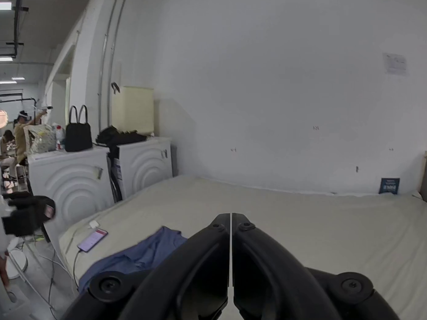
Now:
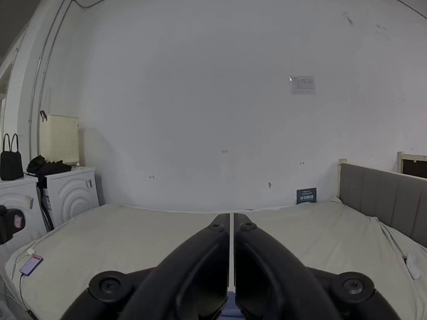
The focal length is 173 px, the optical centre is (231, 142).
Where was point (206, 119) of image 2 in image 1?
[297, 92]
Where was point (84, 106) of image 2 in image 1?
[159, 77]
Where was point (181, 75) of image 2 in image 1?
[267, 44]
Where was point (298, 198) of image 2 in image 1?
[381, 187]
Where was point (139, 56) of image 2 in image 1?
[217, 25]
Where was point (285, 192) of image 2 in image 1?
[371, 178]
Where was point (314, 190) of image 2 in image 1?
[397, 180]
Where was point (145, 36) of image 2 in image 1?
[221, 5]
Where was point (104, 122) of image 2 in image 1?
[182, 93]
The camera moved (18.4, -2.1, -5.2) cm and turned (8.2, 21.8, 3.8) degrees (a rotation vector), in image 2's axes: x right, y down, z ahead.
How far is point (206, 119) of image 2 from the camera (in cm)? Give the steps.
Match in image 1: (297, 92)
Lens distortion: too large to triangulate
Estimated depth ≈ 135.8 cm
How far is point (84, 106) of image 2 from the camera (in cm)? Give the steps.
Match in image 1: (159, 77)
Lens distortion: too large to triangulate
Estimated depth ≈ 144.4 cm
